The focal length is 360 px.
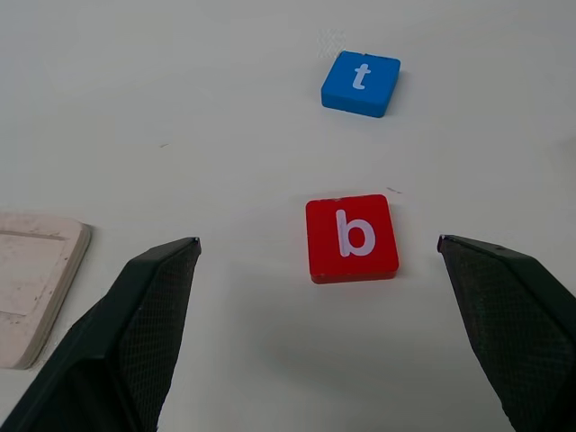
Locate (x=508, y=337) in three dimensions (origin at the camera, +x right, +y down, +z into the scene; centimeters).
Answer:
(4.6, 2.5, 7.2)

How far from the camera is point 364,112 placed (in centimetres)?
17.2

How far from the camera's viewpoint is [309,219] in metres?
0.140

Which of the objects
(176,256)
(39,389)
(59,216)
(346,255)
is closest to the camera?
(39,389)

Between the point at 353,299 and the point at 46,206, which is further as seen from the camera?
the point at 46,206

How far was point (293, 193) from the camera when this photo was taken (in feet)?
0.520

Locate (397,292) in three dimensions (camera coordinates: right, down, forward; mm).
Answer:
(43, 28, 133)

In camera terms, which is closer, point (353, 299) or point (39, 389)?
point (39, 389)

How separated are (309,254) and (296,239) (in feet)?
0.053

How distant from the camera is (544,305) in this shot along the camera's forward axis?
6.3 centimetres

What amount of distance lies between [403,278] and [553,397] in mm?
75

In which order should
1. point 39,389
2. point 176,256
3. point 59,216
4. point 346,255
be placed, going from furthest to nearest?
point 59,216 > point 346,255 > point 176,256 > point 39,389

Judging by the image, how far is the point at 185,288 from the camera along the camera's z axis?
0.303 ft

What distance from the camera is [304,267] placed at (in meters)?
0.141

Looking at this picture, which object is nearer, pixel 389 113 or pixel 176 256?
pixel 176 256

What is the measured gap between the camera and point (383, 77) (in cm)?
16.9

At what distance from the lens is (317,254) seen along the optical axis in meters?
0.132

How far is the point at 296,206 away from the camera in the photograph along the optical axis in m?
0.155

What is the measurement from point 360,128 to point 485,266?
0.352 feet

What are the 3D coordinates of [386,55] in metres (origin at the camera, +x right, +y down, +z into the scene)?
(0.057, -0.090, 0.196)

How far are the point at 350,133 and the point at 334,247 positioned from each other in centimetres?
6.6

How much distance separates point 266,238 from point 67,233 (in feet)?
0.299

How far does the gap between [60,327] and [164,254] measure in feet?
0.295
